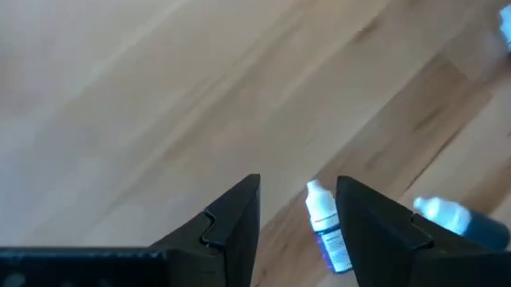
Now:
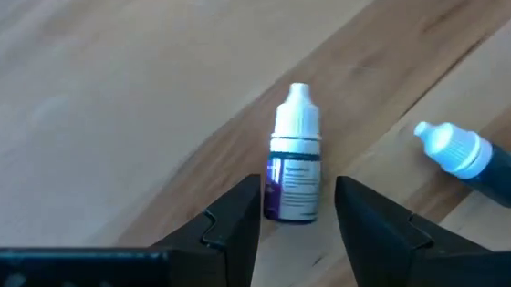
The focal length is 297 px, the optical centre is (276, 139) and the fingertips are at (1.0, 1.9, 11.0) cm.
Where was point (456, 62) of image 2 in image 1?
[442, 148]
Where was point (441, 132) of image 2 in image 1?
[431, 205]
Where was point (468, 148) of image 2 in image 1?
[452, 215]
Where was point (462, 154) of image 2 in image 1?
[448, 219]
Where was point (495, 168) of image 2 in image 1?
[473, 228]
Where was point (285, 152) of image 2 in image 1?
[322, 230]
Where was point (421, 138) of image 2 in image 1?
[418, 210]
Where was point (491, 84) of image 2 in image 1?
[469, 161]
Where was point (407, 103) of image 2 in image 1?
[408, 182]
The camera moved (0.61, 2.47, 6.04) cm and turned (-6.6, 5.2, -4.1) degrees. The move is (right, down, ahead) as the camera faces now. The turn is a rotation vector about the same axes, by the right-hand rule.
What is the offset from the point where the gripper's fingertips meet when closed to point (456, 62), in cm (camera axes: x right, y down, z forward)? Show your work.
In image 1: (442, 148)
Lens distortion: small
Without the rotation = (442, 148) rotated by (6.6, -5.2, 4.1) degrees = (409, 125)
Parallax in y = 125 - 62 = 63 px
Pixels from centre = 125 - 139 = -14 px
Depth = (focal length × move down - pixels from centre × move ahead) / parallax = (297 × 2.47 - (-14) × 6.04) / 63 = (733.59 - (-84.56)) / 63 = 818.15 / 63 = 13.0 cm
Right of the camera = (x - centre x) × depth / focal length = (456 - 276) × 13.0 / 297 = 7.9 cm
Down from the camera = (y - centre y) × depth / focal length = (62 - 139) × 13.0 / 297 = -3.4 cm
From the fingertips = (right, down, depth) - fingertips = (7.9, -3.4, 13.0) - (1.0, 1.9, 11.0) = (6.9, -5.3, 2.0) cm
Would the fingertips close on that exact spot? no
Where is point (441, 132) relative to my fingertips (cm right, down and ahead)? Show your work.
In image 1: (431, 205)
Lens distortion: small
Without the rotation = (431, 205) rotated by (6.6, -5.2, 4.1) degrees = (392, 177)
Parallax in x = 392 - 441 = -49 px
Pixels from centre = 392 - 276 = 116 px
Depth = (focal length × move right - pixels from centre × move ahead) / parallax = (297 × 0.61 - 116 × 6.04) / (-49) = (181.17 - 700.64) / (-49) = -519.47 / (-49) = 10.6 cm
Right of the camera = (x - centre x) × depth / focal length = (441 - 276) × 10.6 / 297 = 5.9 cm
Down from the camera = (y - centre y) × depth / focal length = (132 - 139) × 10.6 / 297 = -0.2 cm
From the fingertips = (right, down, depth) - fingertips = (5.9, -0.2, 10.6) - (1.0, 1.9, 11.0) = (4.9, -2.1, -0.4) cm
Would the fingertips close on that exact spot? no
